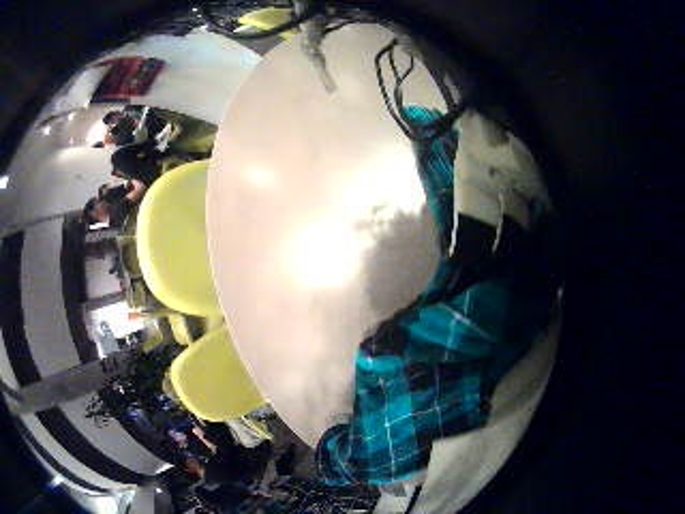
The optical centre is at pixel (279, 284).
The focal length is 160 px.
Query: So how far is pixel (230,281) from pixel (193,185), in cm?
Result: 30.1 cm
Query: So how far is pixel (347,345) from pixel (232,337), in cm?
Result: 18.4 cm
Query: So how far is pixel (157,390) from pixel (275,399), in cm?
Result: 393.2 cm
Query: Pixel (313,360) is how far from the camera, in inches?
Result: 6.6 in
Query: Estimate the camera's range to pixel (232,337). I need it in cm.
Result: 25.3 cm
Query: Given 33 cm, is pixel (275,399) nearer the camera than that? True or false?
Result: true
